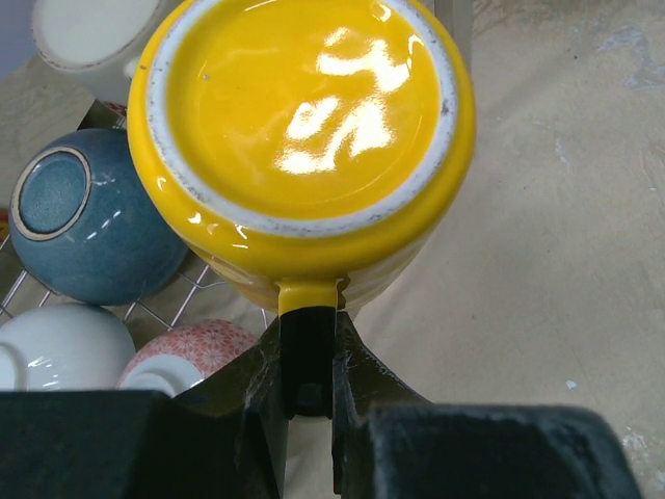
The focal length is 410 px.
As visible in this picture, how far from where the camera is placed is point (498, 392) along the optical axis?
0.273 metres

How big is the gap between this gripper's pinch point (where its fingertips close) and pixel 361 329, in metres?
0.166

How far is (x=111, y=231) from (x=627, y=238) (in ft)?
1.126

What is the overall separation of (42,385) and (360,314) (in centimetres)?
21.4

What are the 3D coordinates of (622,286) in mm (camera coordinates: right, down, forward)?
(190, 22, 266)

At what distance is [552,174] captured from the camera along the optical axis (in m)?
0.293

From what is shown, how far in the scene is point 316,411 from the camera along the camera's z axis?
0.340ft

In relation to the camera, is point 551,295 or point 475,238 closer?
point 551,295

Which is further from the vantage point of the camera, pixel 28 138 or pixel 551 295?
pixel 28 138

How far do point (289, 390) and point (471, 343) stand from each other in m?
0.213

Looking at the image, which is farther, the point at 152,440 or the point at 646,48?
the point at 646,48

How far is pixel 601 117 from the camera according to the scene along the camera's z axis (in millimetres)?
292

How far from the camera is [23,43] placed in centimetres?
49.4

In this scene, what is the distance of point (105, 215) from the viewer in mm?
259

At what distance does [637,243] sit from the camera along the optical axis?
26.9 cm

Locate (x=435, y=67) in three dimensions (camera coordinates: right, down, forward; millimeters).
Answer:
(22, -42, 91)

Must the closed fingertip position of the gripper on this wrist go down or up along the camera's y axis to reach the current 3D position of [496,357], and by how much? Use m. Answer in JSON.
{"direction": "down", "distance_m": 0.047}

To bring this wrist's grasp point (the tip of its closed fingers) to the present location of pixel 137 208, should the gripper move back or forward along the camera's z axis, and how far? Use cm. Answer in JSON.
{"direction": "forward", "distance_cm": 11.7}

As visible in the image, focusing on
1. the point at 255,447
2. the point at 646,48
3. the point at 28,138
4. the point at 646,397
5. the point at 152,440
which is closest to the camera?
the point at 152,440

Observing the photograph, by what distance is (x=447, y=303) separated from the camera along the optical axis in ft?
0.969

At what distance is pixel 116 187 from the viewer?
26.1 centimetres

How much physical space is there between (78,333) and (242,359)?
0.240 meters

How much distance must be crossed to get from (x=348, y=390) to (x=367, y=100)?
2.49 inches

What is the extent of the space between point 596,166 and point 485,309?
0.424 feet

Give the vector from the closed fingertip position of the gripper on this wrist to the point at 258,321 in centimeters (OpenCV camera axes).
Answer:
(-5.7, 3.2, 18.6)

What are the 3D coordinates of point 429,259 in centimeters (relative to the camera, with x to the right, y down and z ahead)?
(6.9, 0.5, 30.5)

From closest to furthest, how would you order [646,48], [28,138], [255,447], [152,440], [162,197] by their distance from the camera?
[152,440]
[255,447]
[162,197]
[646,48]
[28,138]
